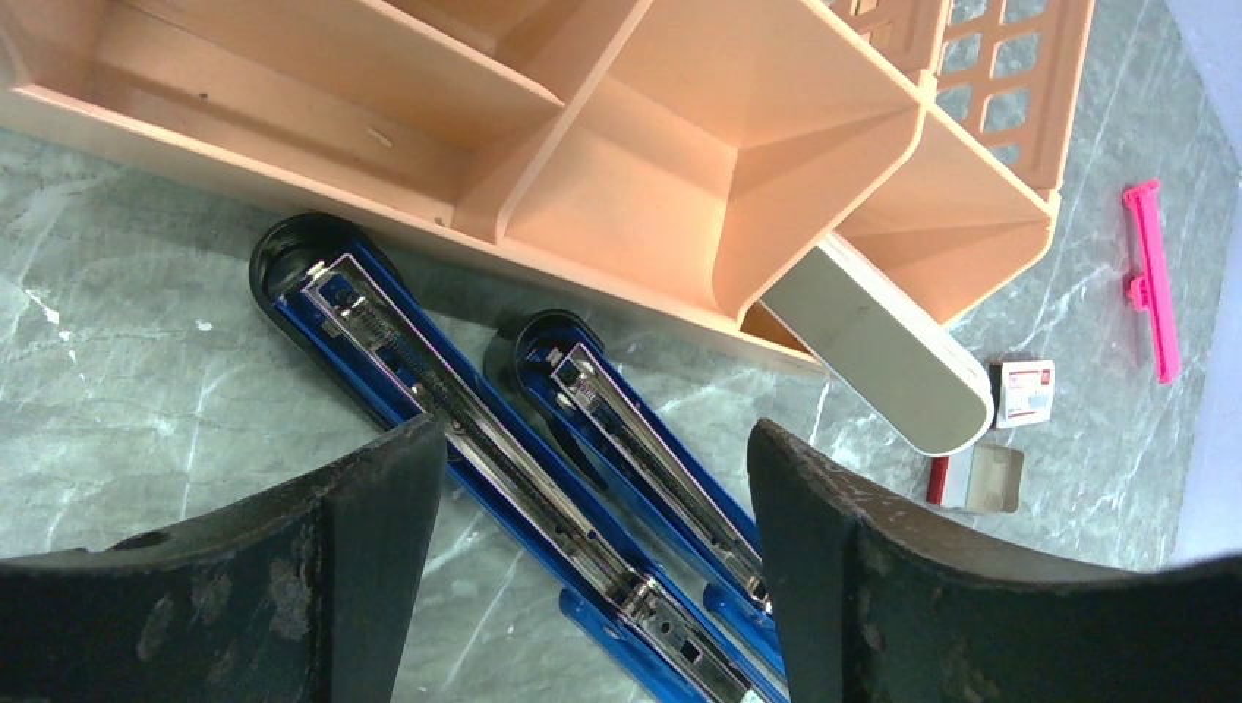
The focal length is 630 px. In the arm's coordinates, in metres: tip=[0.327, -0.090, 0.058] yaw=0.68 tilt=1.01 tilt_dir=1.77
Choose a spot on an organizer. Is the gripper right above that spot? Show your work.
Organizer: at (618, 150)
Where the gripper would land: (523, 413)
Gap right in the picture ~ 0.023 m
Gap up in the picture ~ 0.074 m
Picture right, in the arm's axes = (cos(yaw), sin(yaw)) = (cos(0.68), sin(0.68)) = (0.778, 0.629)
Picture up, in the arm's axes = (-sin(yaw), cos(yaw)) = (-0.629, 0.778)
Move = gap right * picture right + gap up * picture up = 0.023 * (0.778, 0.629) + 0.074 * (-0.629, 0.778) = (-0.029, 0.072) m
Goal = tip + move = (0.327, -0.090) + (-0.029, 0.072) = (0.298, -0.018) m
Distance to move = sqrt((-0.029)**2 + 0.072**2) = 0.078 m
Lined up (within 0.02 m)? 0.078 >= 0.02, so no
